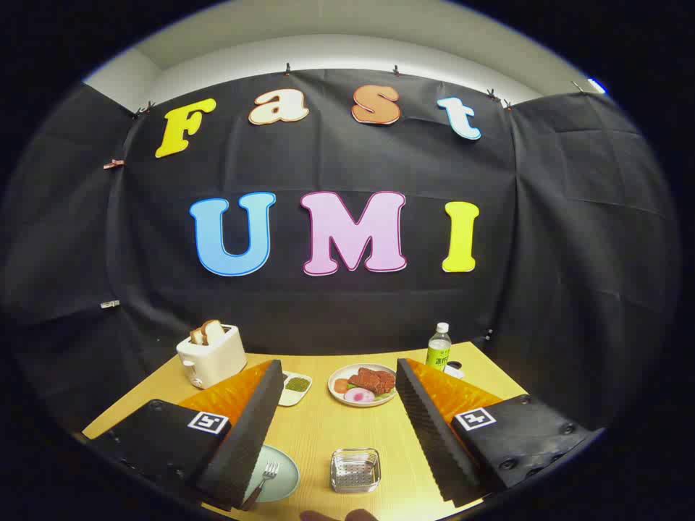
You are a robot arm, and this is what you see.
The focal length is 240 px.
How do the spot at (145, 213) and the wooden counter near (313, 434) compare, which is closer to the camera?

the wooden counter near (313, 434)

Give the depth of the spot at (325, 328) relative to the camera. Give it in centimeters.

81.7 centimeters

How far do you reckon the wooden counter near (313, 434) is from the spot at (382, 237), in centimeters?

70.0 centimeters

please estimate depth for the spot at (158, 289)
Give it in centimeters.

74.8 centimeters

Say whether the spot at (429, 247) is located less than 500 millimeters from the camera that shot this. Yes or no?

no

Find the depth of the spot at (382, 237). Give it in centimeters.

80.4 centimeters

